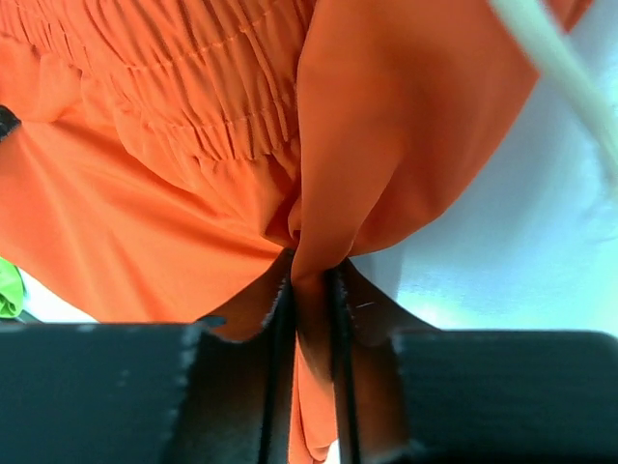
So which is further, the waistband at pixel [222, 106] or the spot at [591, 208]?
The waistband at pixel [222, 106].
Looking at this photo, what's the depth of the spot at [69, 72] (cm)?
18.3cm.
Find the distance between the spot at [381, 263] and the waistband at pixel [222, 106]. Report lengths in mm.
87mm.
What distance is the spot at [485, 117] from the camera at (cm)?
12.5cm.
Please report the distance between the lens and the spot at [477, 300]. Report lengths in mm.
138mm.
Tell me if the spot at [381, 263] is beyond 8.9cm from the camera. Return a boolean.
True
